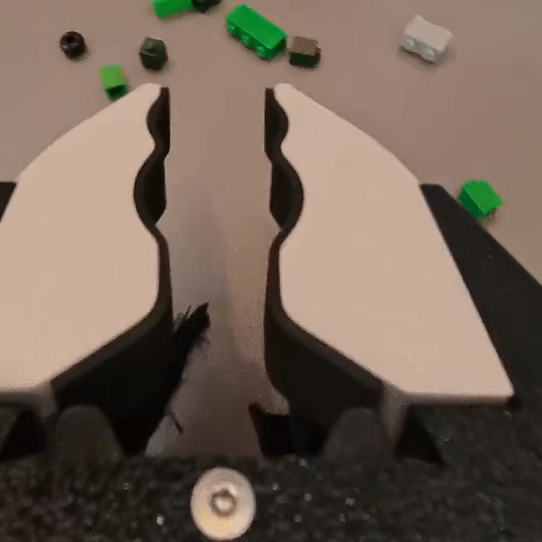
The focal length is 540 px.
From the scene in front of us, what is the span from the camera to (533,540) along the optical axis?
0.058m

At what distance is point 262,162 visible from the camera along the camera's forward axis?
0.189m

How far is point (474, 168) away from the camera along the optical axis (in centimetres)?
19.0

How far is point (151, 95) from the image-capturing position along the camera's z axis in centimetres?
11.0

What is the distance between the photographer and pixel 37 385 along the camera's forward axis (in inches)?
2.60

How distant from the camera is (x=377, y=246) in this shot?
0.086 m

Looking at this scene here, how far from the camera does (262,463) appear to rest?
6.0 centimetres
